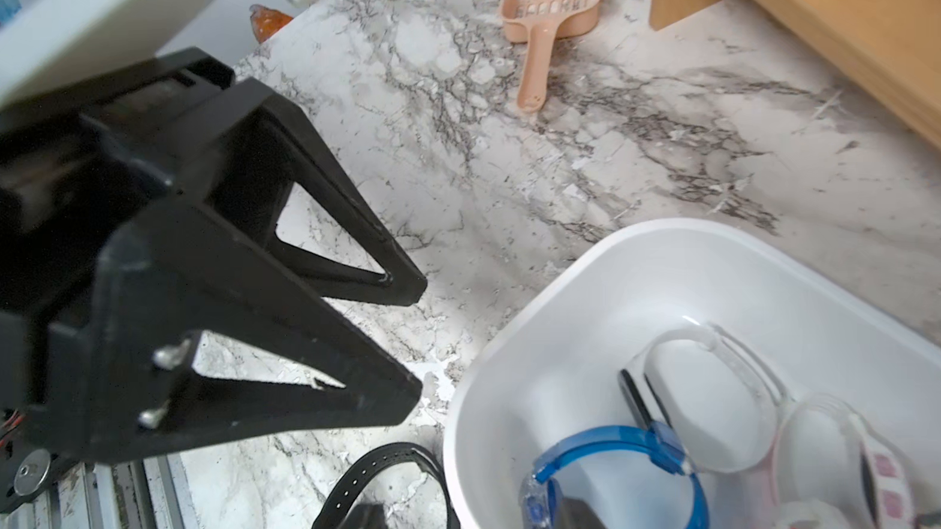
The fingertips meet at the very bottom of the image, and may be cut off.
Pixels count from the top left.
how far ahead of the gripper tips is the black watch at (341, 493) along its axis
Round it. 3 in.
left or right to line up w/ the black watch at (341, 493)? It's left for the black watch at (341, 493).
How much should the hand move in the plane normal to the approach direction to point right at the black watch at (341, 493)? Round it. Move the gripper 2 in left and 4 in down.
